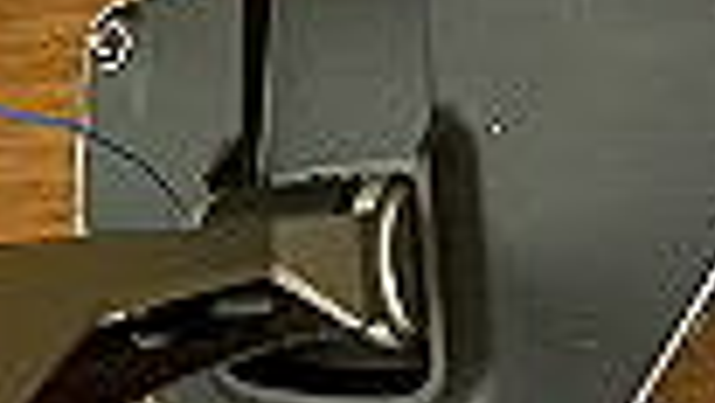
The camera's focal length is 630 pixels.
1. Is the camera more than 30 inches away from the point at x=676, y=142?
no
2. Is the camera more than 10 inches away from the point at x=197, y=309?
yes
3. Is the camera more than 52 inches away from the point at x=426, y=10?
no
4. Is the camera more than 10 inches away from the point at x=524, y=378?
yes
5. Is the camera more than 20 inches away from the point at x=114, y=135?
yes
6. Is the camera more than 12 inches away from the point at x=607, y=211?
yes
